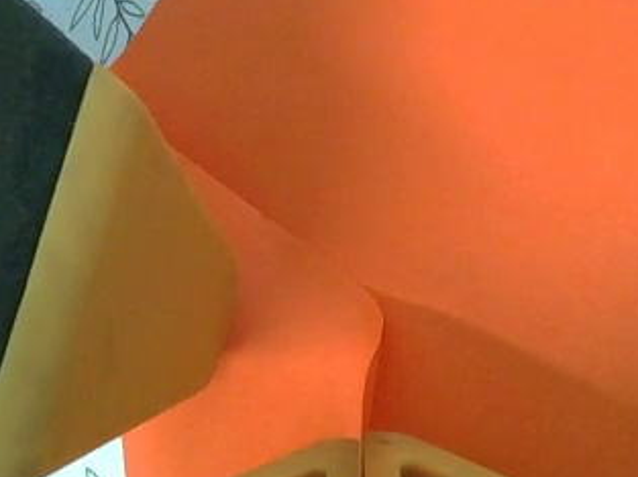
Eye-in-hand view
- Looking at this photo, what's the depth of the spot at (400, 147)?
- 10.2 cm
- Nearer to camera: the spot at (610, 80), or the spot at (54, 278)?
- the spot at (54, 278)
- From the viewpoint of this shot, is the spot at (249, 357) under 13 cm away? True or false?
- true
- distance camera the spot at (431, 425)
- 9.5 cm
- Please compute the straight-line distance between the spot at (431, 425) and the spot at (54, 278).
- 4.9 cm
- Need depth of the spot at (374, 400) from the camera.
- 9.9 cm
